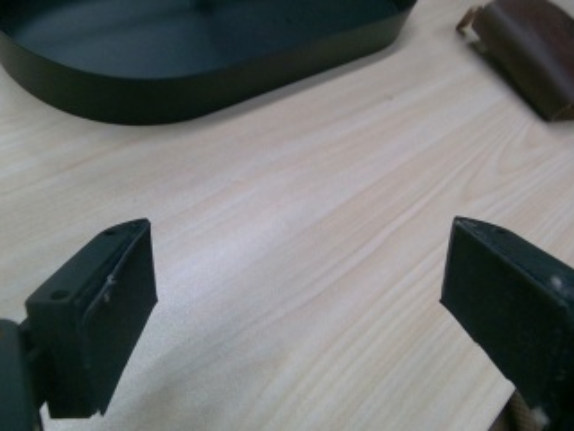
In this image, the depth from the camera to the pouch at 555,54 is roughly 27.4 centimeters.
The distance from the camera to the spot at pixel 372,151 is 22.3 centimeters.
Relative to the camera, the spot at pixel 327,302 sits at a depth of 16.6 centimeters.
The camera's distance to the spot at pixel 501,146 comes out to 25.8 centimeters.
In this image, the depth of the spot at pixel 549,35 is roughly 28.2 centimeters.
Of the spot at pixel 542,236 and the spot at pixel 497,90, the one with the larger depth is the spot at pixel 497,90.
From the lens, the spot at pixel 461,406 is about 15.7 centimeters away.
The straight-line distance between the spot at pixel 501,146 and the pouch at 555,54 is 8.0 centimeters.
